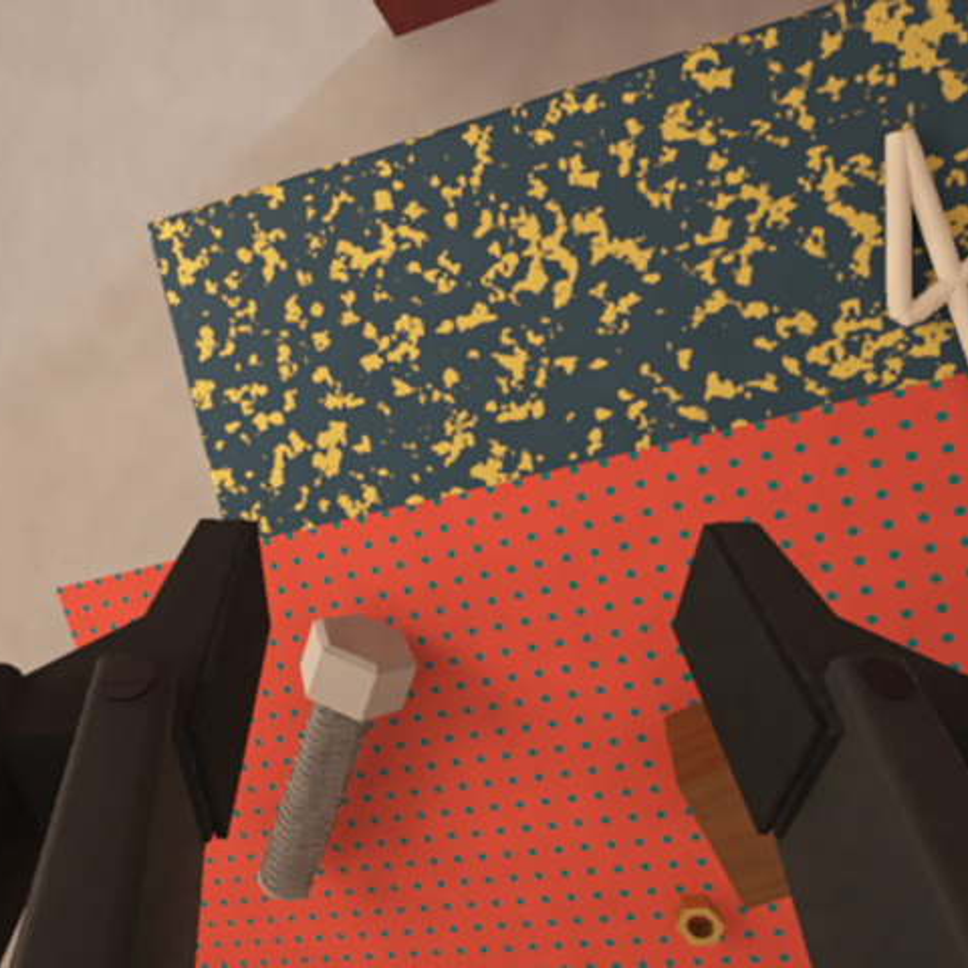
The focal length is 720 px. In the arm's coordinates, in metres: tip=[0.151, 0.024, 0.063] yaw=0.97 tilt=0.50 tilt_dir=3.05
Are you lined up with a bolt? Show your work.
Bolt: pixel (349, 684)
Spot straight below the gripper: (546, 448)
Gap right in the picture ≈ -0.052 m
Gap up in the picture ≈ -0.069 m
Picture right, in the arm's axes = (cos(yaw), sin(yaw)) = (cos(0.97), sin(0.97)) = (0.565, 0.825)
Picture up, in the arm's axes = (-sin(yaw), cos(yaw)) = (-0.825, 0.565)
Move = gap right × picture right + gap up × picture up = -0.052 × (0.565, 0.825) + (-0.069) × (-0.825, 0.565) = (0.028, -0.082) m
Target = tip + move = (0.151, 0.024) + (0.028, -0.082) = (0.179, -0.058) m
Length of the move = √(0.028² + (-0.082)²) = 0.087 m
Lined up (within 0.02 m)? 0.087 ≥ 0.02, so no
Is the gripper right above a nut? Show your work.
Nut: pixel (696, 930)
Spot straight below the gripper: (546, 448)
Gap right in the picture ≈ 0.054 m
Gap up in the picture ≈ -0.153 m
Picture right, in the arm's axes = (cos(yaw), sin(yaw)) = (cos(0.97), sin(0.97)) = (0.565, 0.825)
Picture up, in the arm's axes = (-sin(yaw), cos(yaw)) = (-0.825, 0.565)
Move = gap right × picture right + gap up × picture up = 0.054 × (0.565, 0.825) + (-0.153) × (-0.825, 0.565) = (0.157, -0.042) m
Target = tip + move = (0.151, 0.024) + (0.157, -0.042) = (0.308, -0.018) m
Length of the move = √(0.157² + (-0.042)²) = 0.163 m
Lined up (within 0.02 m)? 0.163 ≥ 0.02, so no
